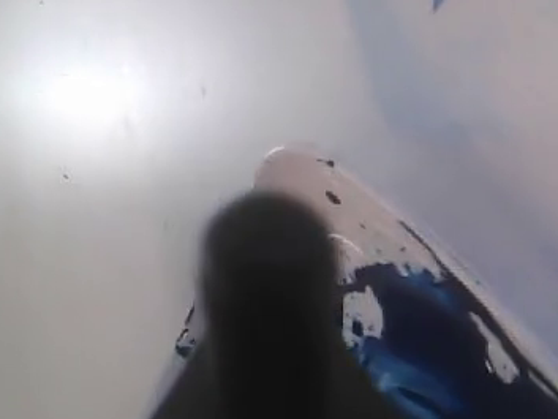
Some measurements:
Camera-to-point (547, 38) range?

18.1 cm

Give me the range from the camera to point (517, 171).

19.6 cm

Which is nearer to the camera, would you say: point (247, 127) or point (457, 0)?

point (457, 0)

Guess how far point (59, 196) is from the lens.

47.9 cm

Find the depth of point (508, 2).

18.8 cm

